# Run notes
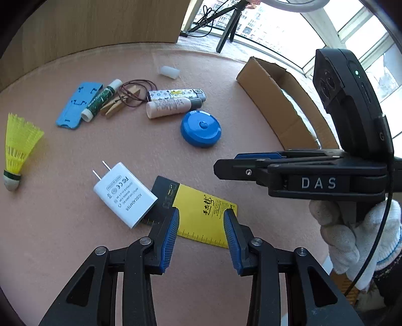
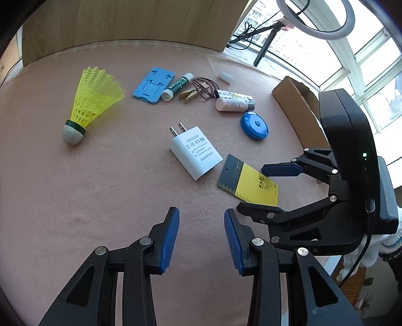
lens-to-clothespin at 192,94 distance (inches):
7.8
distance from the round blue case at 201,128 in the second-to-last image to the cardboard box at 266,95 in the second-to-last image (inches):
6.1
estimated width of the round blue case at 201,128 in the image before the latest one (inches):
1.9
